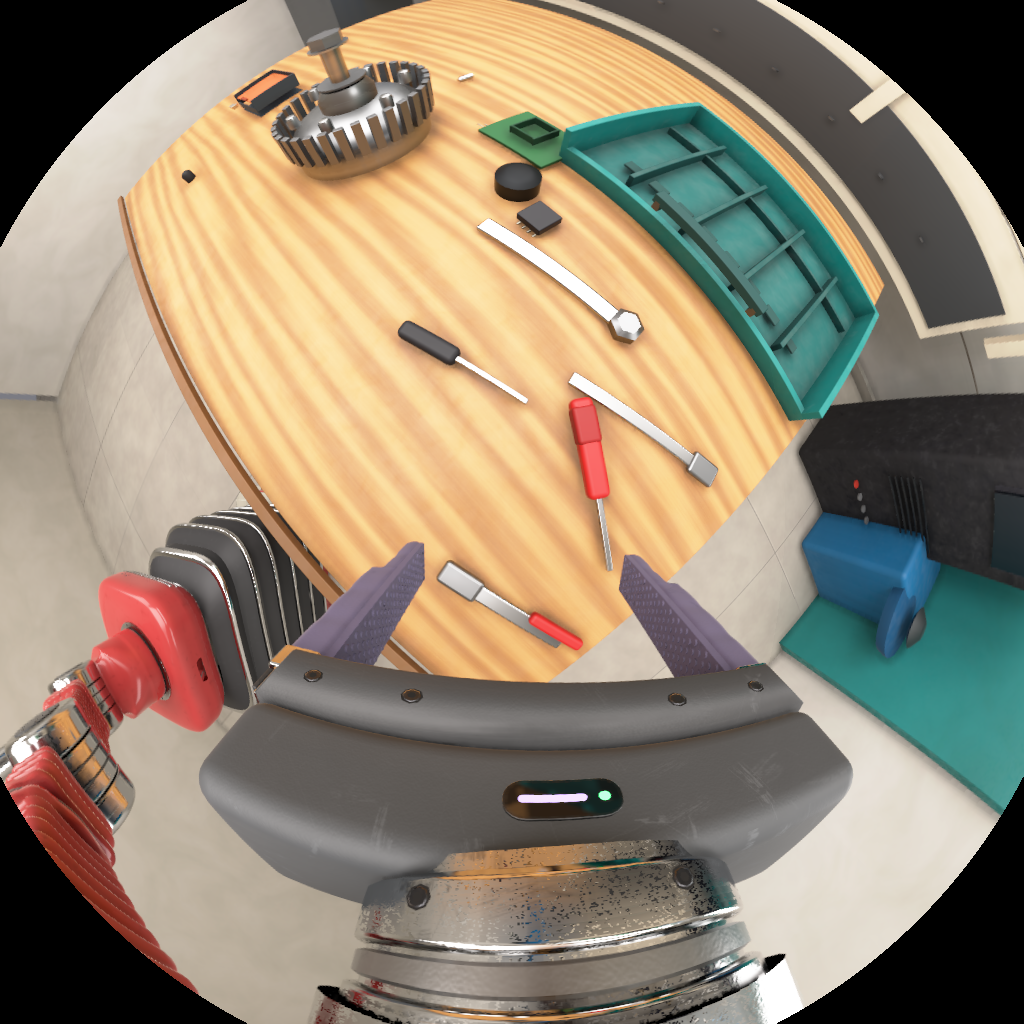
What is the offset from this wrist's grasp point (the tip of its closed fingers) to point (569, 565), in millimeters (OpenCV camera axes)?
(70, 39, 255)

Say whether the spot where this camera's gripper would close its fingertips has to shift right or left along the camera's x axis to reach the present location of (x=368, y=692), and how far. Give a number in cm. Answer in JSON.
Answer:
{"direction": "left", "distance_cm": 3.8}

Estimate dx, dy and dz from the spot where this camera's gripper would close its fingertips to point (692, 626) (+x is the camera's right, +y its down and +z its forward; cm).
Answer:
(6.3, 1.1, -8.8)

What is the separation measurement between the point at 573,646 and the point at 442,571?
0.209m

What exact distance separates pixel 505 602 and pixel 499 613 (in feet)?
0.059

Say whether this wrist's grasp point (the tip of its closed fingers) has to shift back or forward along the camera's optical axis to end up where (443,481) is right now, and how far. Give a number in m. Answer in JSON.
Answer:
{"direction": "forward", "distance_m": 0.230}

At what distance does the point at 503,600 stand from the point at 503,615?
0.072ft

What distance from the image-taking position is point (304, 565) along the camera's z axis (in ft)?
1.370

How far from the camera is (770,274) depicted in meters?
0.396

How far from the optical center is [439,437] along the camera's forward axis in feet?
1.403

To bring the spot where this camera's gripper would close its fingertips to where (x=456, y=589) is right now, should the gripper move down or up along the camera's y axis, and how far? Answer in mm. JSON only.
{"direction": "down", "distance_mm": 68}

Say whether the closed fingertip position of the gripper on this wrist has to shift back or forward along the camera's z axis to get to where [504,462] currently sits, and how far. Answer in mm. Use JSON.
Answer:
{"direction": "forward", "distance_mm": 231}

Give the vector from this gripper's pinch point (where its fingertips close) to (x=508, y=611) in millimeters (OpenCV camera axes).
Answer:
(-12, 100, 249)

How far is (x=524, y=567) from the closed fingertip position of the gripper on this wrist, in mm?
255

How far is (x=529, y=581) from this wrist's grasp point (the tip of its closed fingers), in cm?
26.3

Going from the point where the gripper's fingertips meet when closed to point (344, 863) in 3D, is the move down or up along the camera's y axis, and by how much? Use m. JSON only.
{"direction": "down", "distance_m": 0.018}

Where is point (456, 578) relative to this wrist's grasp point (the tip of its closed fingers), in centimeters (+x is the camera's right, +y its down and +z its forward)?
(-7.9, 5.2, 23.5)

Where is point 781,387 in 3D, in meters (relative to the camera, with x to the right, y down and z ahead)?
(0.434, -0.200, 0.416)

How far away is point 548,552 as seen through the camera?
456 millimetres

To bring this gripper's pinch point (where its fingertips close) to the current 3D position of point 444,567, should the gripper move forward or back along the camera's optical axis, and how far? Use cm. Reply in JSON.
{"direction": "forward", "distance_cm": 23.4}
